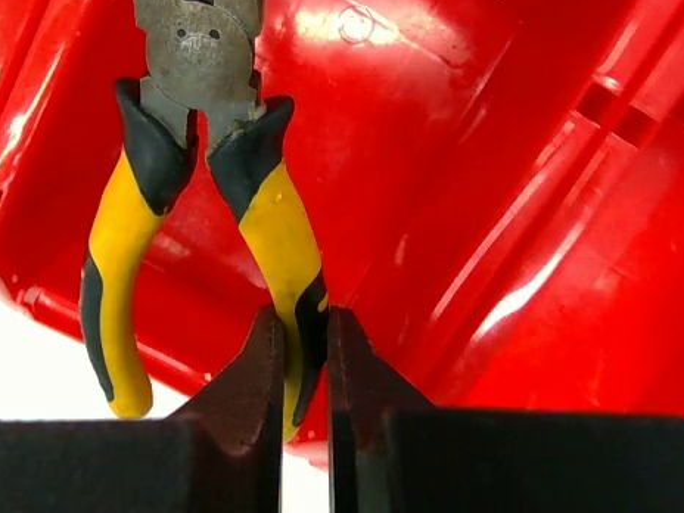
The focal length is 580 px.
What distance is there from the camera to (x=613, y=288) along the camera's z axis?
0.22 meters

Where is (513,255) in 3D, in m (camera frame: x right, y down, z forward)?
(0.042, 0.000, 0.146)

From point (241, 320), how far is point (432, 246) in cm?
7.9

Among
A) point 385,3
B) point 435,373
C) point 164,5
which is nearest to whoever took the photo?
point 164,5

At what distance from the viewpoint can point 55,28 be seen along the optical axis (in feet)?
0.41

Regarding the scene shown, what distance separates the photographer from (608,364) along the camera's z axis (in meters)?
0.23

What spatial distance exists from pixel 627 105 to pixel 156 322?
0.15 metres

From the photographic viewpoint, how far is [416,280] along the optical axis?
0.18 meters

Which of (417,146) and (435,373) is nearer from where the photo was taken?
(435,373)

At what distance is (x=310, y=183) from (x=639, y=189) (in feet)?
0.39

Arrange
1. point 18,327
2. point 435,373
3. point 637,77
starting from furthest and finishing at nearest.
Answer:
point 18,327, point 435,373, point 637,77

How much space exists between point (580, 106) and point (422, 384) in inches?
3.10

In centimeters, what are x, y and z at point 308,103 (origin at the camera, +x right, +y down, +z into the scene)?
(-1.2, -5.3, 19.8)

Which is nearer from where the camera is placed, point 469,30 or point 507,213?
point 507,213

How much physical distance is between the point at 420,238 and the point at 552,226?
0.06 meters

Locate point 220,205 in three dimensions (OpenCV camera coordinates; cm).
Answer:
(-4.4, -1.8, 20.7)

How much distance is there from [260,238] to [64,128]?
2.65 inches

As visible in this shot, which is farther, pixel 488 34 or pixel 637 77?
pixel 488 34

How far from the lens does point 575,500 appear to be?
3.2 cm

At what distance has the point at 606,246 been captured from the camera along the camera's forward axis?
217 mm

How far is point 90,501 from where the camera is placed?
0.04 metres

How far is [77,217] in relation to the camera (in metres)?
0.18

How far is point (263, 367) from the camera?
10.5 centimetres
